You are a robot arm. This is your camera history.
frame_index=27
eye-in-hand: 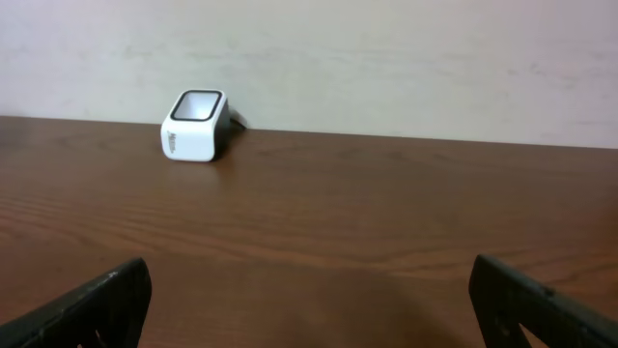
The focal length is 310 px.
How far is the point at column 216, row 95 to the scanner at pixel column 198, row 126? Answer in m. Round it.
Estimated: 0.08 m.
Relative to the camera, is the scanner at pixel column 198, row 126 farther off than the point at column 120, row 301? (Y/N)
Y.
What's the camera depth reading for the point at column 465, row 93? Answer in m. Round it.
About 0.53 m from the camera.
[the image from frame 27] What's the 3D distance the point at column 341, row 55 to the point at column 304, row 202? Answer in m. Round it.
0.27 m
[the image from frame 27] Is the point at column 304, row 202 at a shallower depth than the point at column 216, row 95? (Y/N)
Y.
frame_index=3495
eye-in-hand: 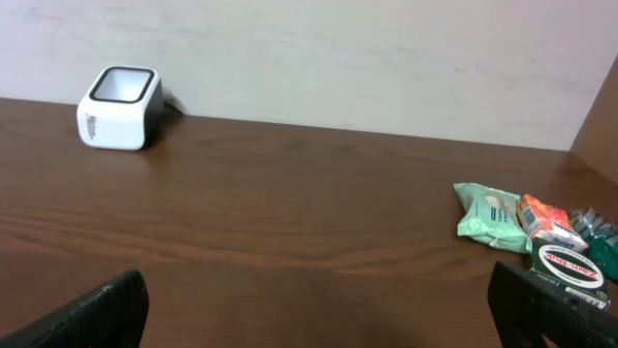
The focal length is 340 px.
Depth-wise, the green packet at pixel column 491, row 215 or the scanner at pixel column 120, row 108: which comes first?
I'd say the green packet.
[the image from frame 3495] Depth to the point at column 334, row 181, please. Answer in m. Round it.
About 0.46 m.
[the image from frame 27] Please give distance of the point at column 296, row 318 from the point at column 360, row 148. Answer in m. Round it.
It comes to 0.34 m.
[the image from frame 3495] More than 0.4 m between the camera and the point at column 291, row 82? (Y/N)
Y.
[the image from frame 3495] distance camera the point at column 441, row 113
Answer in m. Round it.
About 0.60 m.
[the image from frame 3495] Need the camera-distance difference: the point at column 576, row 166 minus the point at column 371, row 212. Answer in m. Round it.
0.18 m.
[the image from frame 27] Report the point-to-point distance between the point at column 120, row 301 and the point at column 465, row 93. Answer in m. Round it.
Close to 0.58 m.
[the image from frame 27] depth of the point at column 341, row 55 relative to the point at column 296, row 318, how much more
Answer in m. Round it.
Estimated 0.26 m.
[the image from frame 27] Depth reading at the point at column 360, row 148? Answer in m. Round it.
The point at column 360, row 148 sits about 0.54 m away.
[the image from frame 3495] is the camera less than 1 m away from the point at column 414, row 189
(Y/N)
Y.
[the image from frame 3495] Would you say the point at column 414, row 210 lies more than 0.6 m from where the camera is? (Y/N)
N.
